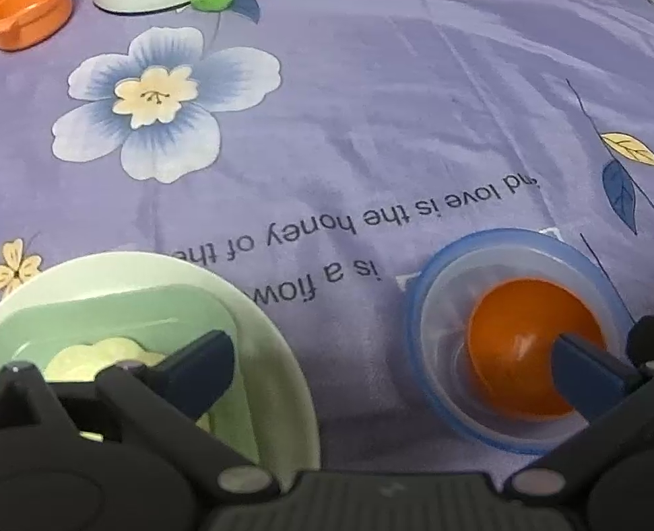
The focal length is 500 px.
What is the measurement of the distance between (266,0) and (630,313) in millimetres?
378

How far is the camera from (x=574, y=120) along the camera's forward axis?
326 millimetres

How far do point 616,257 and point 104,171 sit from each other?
0.319 meters

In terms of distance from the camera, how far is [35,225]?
0.268 metres

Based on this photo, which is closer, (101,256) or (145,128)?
(101,256)

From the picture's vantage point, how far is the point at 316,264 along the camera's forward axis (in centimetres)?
25.7

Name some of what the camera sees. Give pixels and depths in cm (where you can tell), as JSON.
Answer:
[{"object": "orange bowl", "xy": [520, 341]}, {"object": "clear blue-rimmed bowl", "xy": [438, 293]}, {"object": "pale green square dish", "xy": [117, 313], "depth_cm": 22.8}, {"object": "tabletop", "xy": [386, 105], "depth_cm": 32.8}, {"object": "small cream scalloped dish", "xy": [95, 348], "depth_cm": 21.8}, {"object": "orange cup", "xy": [29, 8]}]

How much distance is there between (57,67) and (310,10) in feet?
0.733

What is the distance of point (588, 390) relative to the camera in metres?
0.114

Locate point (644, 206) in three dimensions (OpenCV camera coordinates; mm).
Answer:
(210, -35, 284)

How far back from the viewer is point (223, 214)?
276 millimetres

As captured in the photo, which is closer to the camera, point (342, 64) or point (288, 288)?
point (288, 288)

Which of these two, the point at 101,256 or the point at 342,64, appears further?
the point at 342,64

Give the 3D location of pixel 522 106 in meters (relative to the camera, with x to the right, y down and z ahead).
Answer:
(0.142, -0.115, 0.331)

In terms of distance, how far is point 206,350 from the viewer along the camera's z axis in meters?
0.133

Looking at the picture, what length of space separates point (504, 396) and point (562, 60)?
12.52 inches

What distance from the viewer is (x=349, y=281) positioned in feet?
0.827

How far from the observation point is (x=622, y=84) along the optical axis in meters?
0.354
